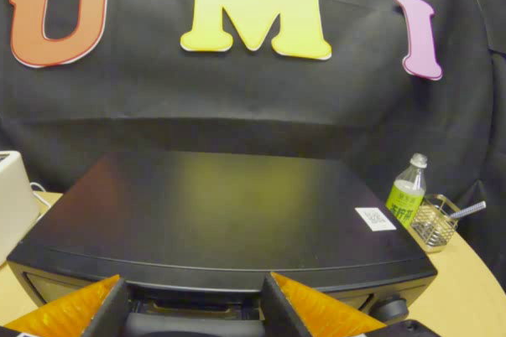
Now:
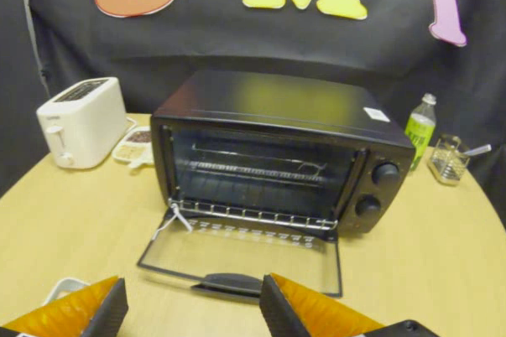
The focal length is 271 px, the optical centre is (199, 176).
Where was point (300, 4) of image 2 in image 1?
[252, 44]
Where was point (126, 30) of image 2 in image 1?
[42, 84]
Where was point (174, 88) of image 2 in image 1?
[90, 164]
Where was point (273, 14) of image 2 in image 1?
[218, 59]
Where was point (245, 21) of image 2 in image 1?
[183, 69]
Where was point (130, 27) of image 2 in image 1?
[47, 80]
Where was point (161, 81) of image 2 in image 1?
[80, 150]
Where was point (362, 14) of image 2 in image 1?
[326, 53]
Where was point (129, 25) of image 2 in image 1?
[46, 78]
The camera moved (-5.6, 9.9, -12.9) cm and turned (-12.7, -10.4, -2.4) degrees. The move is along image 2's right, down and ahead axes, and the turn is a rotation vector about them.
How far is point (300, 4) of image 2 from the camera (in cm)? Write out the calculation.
In image 1: (252, 44)
Lens distortion: too large to triangulate
Depth ≈ 49.6 cm
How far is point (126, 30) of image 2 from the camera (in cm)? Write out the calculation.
In image 1: (42, 84)
Lens distortion: too large to triangulate
Depth ≈ 61.2 cm
